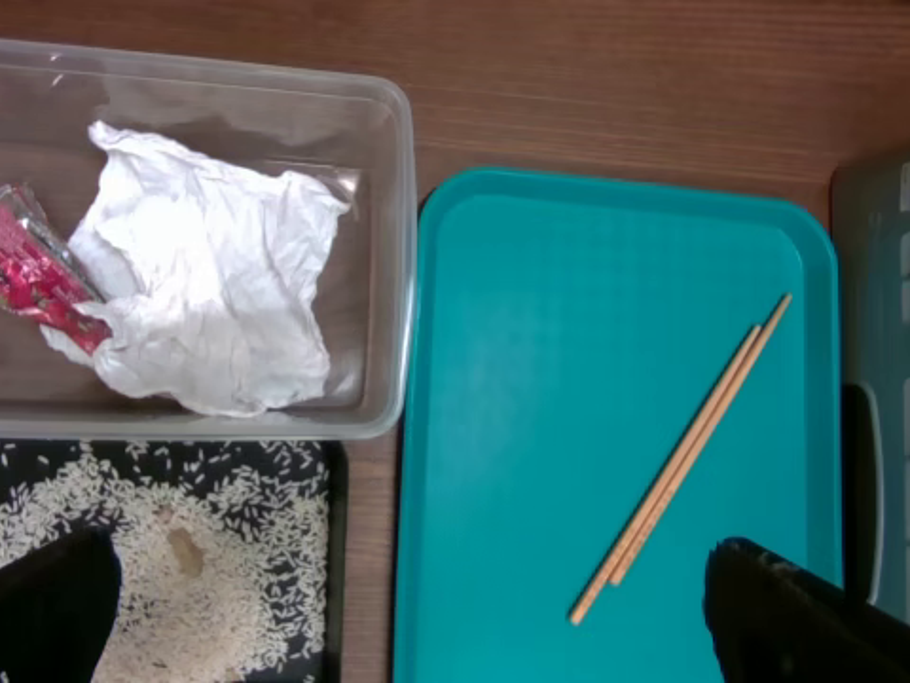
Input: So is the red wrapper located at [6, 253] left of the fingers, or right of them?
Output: Left
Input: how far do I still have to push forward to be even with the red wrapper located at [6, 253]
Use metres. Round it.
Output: 0.26 m
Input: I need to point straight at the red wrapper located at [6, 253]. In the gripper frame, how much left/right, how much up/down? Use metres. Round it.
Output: Left by 0.23 m; down by 0.03 m
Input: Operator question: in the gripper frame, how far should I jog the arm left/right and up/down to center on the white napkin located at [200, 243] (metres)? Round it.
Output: Left by 0.13 m; down by 0.04 m
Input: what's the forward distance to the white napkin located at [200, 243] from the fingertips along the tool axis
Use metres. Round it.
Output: 0.29 m
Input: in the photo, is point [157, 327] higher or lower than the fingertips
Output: Higher
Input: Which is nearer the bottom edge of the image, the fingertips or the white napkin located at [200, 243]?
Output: The fingertips
